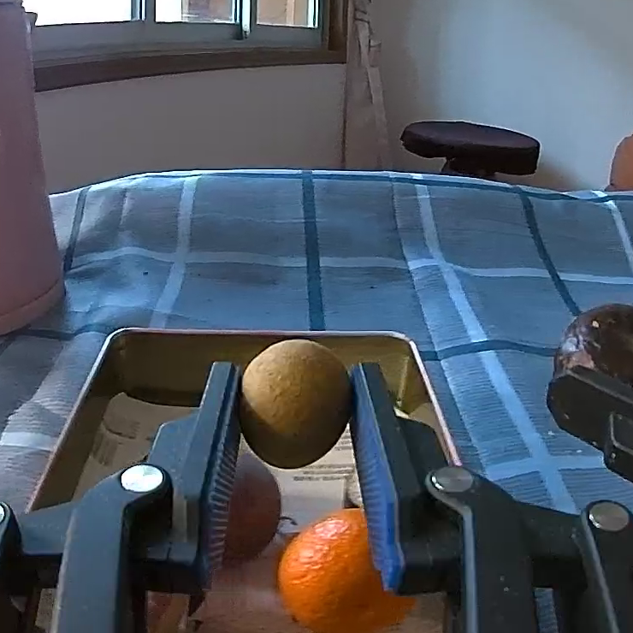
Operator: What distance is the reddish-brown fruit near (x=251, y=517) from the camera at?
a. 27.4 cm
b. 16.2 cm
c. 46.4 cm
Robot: b
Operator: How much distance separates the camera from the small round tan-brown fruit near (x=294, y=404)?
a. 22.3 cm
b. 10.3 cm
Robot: b
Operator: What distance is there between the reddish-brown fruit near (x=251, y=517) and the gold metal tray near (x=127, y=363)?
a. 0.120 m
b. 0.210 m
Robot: a
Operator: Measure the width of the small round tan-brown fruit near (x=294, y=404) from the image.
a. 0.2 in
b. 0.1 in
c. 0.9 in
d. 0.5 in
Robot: c
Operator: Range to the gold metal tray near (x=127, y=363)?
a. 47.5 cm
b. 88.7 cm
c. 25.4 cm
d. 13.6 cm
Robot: c
